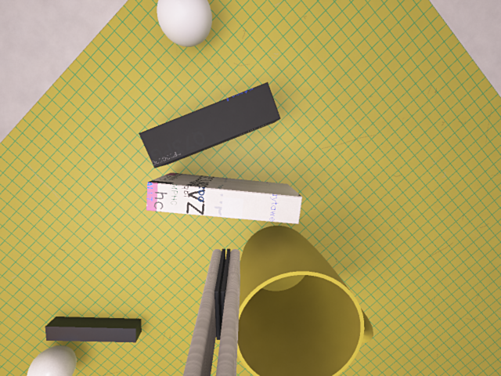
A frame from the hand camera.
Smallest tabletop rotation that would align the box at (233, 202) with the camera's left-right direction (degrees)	6 degrees
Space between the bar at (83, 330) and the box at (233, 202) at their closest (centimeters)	15.1 centimeters
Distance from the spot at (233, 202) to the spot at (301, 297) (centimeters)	14.0 centimeters
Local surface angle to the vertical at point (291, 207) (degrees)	90 degrees
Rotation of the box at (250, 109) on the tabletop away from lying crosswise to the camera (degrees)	21 degrees
